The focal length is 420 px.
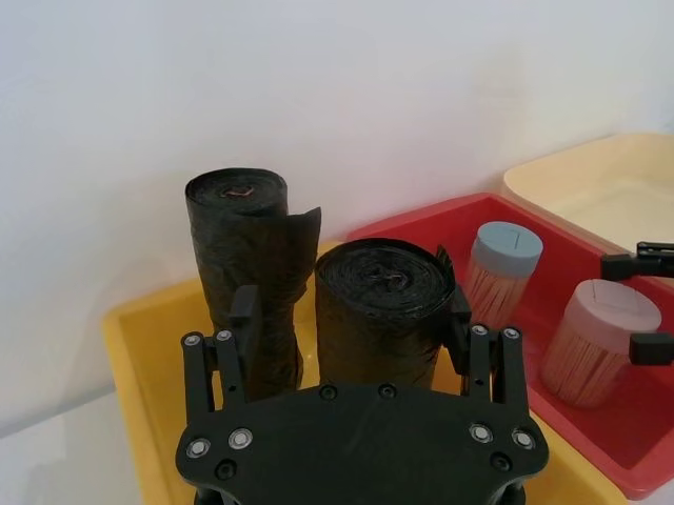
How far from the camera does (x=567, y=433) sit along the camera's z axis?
0.669 feet

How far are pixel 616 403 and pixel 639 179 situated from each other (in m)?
0.444

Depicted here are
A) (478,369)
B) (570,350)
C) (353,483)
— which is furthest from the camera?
(570,350)

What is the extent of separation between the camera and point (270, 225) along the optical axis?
18.8 centimetres

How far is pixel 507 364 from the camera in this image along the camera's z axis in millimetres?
141

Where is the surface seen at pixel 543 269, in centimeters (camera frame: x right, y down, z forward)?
(19.1, 1.5, 37.9)

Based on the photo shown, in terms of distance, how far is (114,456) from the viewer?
262 mm

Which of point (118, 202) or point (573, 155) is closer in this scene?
point (118, 202)

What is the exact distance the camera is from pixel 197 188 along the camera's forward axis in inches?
8.01

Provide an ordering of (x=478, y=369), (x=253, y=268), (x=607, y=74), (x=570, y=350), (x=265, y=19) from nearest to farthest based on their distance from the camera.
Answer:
(x=478, y=369), (x=253, y=268), (x=265, y=19), (x=570, y=350), (x=607, y=74)

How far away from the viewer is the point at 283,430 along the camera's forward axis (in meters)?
0.114

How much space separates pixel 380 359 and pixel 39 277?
8.27 inches

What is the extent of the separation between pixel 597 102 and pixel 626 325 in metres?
0.386

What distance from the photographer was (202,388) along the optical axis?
0.137 m

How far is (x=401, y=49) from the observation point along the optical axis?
30.4 cm

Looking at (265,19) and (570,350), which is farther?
(570,350)

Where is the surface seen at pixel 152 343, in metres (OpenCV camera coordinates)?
(-0.125, 0.061, 0.280)

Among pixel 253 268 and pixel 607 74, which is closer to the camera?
pixel 253 268

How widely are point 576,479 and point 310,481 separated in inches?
5.97

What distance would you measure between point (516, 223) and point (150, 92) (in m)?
0.331

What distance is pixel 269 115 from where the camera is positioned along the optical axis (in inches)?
10.39

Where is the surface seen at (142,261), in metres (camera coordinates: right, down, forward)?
(-0.128, 0.005, 0.273)

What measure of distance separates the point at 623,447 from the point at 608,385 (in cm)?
4.3
